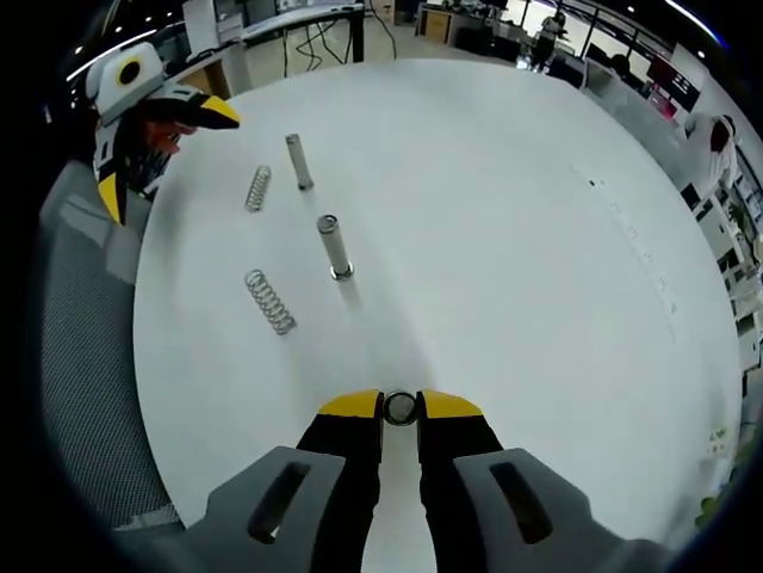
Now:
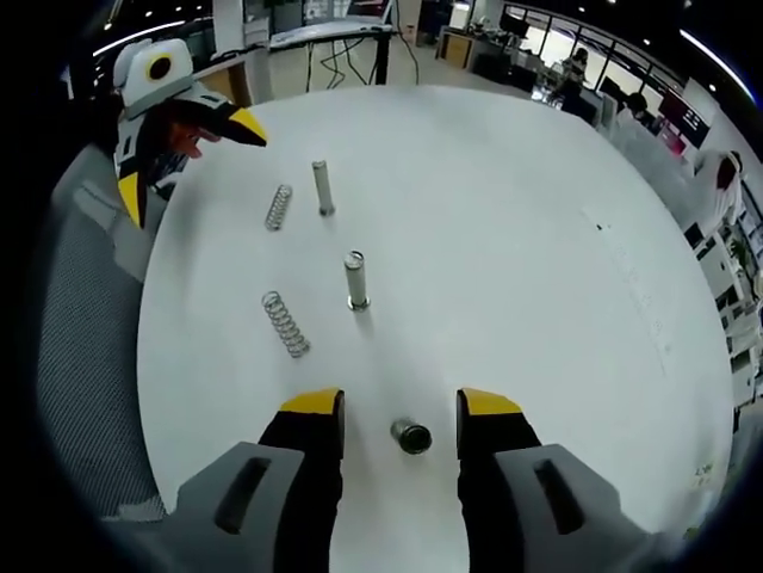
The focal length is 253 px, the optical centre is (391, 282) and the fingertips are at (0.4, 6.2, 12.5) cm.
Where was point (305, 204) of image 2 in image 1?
[284, 182]
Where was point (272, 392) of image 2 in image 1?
[262, 376]
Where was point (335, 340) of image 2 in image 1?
[320, 313]
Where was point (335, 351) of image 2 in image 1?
[321, 324]
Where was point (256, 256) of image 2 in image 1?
[239, 239]
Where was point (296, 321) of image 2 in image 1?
[280, 298]
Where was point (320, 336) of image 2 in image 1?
[305, 310]
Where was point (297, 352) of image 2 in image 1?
[283, 328]
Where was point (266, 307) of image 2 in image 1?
[249, 286]
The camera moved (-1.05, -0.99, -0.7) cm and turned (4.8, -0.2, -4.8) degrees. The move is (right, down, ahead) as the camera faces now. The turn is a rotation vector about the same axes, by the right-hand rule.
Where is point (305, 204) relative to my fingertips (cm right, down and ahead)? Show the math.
Same point in image 1: (284, 182)
Lens distortion: too large to triangulate
Depth by eye ≈ 24.0 cm
Right of the camera ≈ -8.8 cm
Down from the camera ≈ -8.0 cm
From the fingertips = (right, down, depth) - fingertips = (-8.8, -8.0, 24.0) - (0.4, 6.2, 12.5) = (-9.2, -14.2, 11.5) cm
Would closing now pinch that exact spot? no
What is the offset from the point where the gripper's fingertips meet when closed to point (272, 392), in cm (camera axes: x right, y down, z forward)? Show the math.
Same point in image 1: (262, 376)
Lens distortion: too large to triangulate
Depth by eye ≈ 15.2 cm
Right of the camera ≈ -8.4 cm
Down from the camera ≈ 7.7 cm
From the fingertips = (right, down, depth) - fingertips = (-8.4, 7.7, 15.2) - (0.4, 6.2, 12.5) = (-8.8, 1.5, 2.7) cm
Would closing now pinch that exact spot? no
